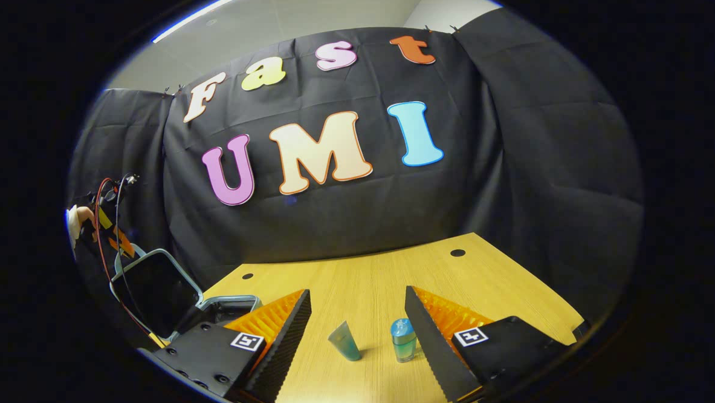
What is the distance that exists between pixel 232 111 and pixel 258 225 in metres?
0.633

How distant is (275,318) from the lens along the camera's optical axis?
92 millimetres

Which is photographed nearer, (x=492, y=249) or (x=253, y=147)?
(x=492, y=249)

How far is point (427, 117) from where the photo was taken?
0.684 m

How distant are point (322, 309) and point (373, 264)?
0.918 ft

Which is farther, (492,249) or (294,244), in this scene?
(294,244)

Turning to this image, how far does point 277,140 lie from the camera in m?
0.707

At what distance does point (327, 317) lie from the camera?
42.4 cm

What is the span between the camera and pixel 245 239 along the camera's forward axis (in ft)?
2.556

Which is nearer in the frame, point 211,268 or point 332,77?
point 332,77

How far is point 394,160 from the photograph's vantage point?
27.96 inches

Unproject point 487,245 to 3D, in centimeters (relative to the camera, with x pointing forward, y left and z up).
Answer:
(58.9, -49.1, -18.4)

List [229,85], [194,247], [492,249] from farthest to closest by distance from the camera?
1. [194,247]
2. [229,85]
3. [492,249]

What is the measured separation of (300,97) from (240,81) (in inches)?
15.70

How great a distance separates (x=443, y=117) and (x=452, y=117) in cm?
4.1

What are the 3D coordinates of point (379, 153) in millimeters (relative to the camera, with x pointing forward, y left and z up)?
(712, -83, 205)

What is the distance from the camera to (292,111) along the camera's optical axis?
0.699 meters

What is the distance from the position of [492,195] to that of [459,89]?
1.902ft

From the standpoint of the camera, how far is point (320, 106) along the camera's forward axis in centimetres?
70.0

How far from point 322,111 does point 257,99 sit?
0.339 m

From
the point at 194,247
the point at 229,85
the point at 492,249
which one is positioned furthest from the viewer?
the point at 194,247

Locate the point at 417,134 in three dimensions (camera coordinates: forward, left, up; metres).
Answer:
(0.693, -0.235, 0.299)

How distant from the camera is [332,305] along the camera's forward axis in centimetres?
48.0
